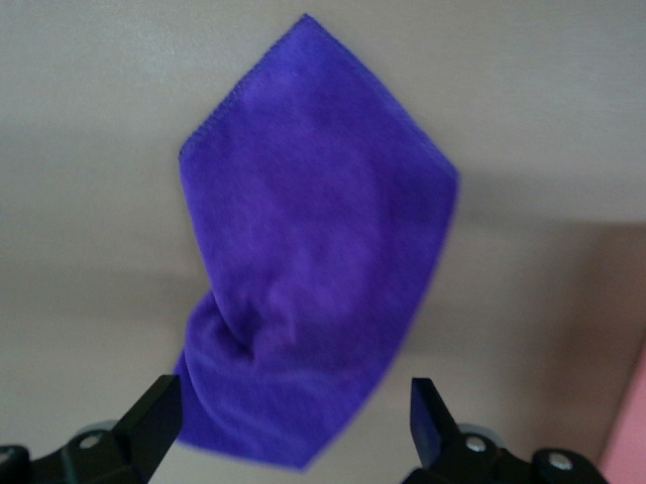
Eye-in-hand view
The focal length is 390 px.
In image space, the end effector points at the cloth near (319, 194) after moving up.
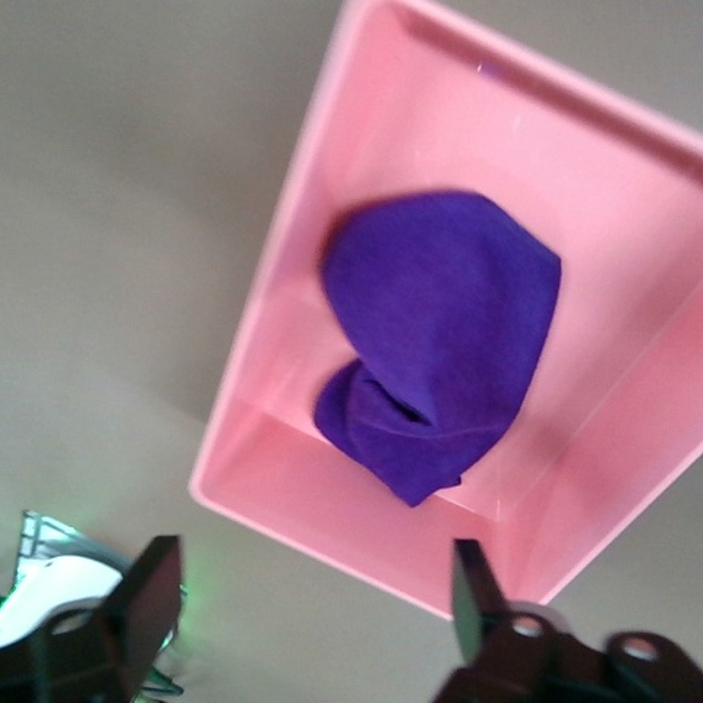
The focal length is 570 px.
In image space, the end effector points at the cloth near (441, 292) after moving up.
